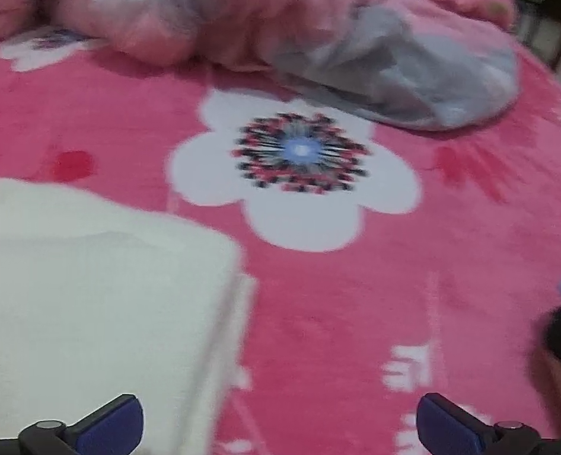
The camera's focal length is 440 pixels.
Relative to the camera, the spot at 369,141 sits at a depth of 480 millimetres.
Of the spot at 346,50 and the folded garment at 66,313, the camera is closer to the folded garment at 66,313.
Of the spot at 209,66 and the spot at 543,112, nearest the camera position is the spot at 209,66.
